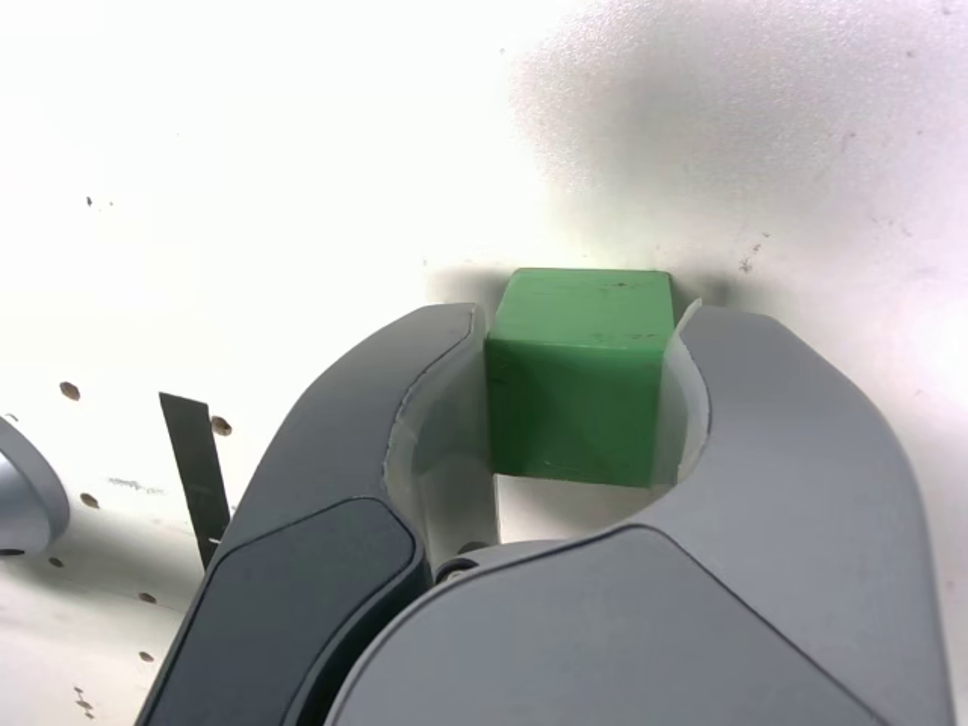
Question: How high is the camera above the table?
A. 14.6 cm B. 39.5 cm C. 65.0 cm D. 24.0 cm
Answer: A.

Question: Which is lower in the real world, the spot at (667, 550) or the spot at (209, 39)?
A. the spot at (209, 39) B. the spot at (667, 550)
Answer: A.

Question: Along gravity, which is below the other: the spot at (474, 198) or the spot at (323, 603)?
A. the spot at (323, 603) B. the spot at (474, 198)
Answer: B.

